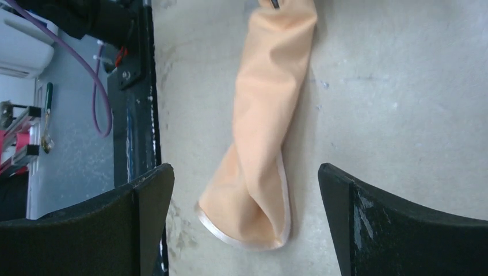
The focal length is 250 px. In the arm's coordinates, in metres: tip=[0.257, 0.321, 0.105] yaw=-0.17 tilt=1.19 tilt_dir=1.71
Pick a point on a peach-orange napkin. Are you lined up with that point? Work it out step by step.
Peach-orange napkin: at (243, 205)
Spot straight below the gripper: (308, 174)
Error right in the image ≈ -0.041 m
Error up in the image ≈ -0.026 m
Image right, in the arm's axes = (cos(yaw), sin(yaw)) = (cos(-0.17), sin(-0.17)) = (0.986, -0.169)
Image up, in the arm's axes = (-sin(yaw), cos(yaw)) = (0.169, 0.986)
Move = error right × image right + error up × image up = -0.041 × (0.986, -0.169) + (-0.026) × (0.169, 0.986) = (-0.045, -0.019) m
Target = tip + move = (0.257, 0.321) + (-0.045, -0.019) = (0.212, 0.302) m
Distance to move = √((-0.045)² + (-0.019)²) = 0.049 m
Lined up (within 0.02 m)? 0.049 ≥ 0.02, so no
